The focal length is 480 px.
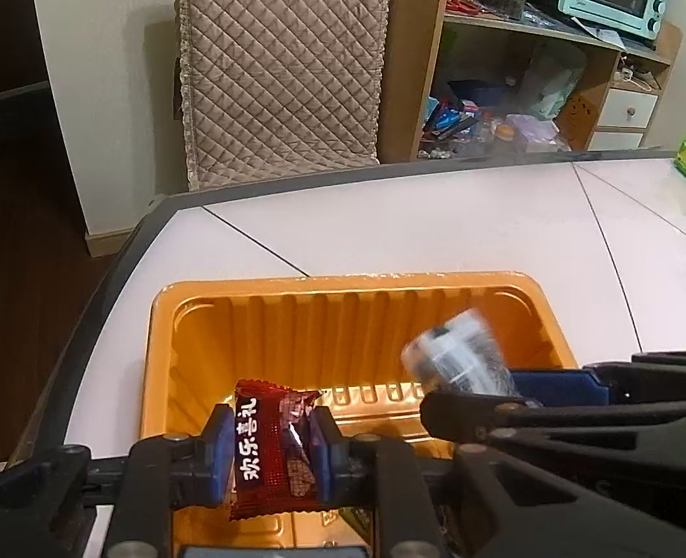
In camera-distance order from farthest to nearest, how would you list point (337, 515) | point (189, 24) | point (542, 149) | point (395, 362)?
point (542, 149) → point (189, 24) → point (395, 362) → point (337, 515)

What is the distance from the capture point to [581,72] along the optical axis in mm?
1114

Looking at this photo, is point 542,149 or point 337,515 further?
point 542,149

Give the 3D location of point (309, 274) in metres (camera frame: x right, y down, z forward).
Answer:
(-0.024, -0.003, 0.348)

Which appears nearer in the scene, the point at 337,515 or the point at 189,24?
the point at 337,515

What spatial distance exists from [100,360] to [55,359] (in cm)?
99.5

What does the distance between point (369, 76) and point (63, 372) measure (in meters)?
0.913

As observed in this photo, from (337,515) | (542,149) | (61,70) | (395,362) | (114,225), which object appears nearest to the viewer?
(337,515)

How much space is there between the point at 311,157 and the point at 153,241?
76.5 cm

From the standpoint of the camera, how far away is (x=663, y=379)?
0.501 ft

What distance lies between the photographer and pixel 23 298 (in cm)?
117.4

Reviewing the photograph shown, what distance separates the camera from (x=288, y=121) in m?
0.994

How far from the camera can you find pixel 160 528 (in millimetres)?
63

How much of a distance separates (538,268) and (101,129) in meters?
1.125

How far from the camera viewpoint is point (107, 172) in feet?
3.913

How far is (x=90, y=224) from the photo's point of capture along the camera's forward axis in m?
1.283

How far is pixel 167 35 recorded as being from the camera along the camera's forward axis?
991 millimetres

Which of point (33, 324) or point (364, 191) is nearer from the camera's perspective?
point (364, 191)

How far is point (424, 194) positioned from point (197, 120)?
64.7cm

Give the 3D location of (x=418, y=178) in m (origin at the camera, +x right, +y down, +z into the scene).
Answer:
(0.074, -0.096, 0.456)

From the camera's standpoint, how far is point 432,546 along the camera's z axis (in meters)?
0.063

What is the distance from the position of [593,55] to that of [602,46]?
0.095 m

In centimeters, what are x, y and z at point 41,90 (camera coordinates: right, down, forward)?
(-156.2, -103.7, 205.3)
